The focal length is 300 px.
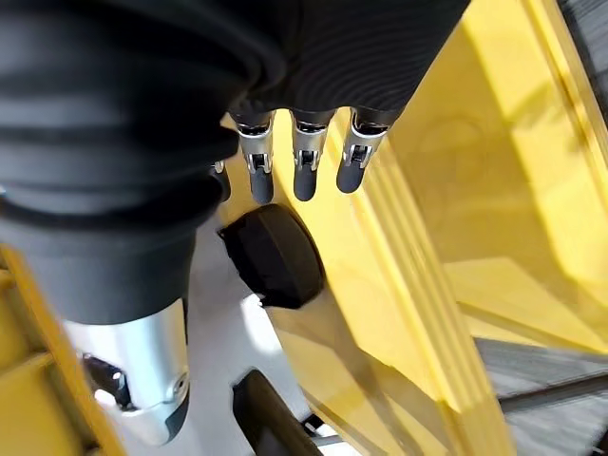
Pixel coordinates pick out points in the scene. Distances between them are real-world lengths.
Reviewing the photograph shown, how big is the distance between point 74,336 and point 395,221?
0.183 metres

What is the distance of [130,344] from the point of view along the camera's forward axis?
0.237 ft

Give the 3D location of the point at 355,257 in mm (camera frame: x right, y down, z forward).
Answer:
(52, 12, 235)

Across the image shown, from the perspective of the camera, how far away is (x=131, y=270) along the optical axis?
0.198 ft

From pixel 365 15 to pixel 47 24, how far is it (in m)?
0.050

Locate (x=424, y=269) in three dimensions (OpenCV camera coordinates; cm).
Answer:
(9.3, 1.8, 20.7)

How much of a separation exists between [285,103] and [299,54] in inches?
0.64

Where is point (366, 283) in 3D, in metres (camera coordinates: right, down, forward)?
(0.061, 0.033, 0.237)

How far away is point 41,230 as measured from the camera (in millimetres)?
50

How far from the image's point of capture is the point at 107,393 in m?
0.078

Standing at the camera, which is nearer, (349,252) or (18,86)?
(18,86)

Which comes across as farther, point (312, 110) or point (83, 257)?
point (312, 110)

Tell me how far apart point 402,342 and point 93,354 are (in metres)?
0.210

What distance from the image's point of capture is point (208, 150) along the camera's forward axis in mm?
56

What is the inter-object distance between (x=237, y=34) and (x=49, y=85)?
2.8 cm

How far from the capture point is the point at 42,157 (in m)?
0.045

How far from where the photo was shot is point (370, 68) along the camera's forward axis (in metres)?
0.070

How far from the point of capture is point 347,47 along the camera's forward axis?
0.205 feet

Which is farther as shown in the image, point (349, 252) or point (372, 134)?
point (349, 252)

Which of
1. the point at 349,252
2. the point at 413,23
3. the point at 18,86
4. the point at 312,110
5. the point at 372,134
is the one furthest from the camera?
the point at 349,252

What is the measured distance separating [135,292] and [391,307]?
0.192 m

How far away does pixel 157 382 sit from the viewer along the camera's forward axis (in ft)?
0.263

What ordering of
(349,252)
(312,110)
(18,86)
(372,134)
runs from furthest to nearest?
(349,252) > (372,134) > (312,110) > (18,86)
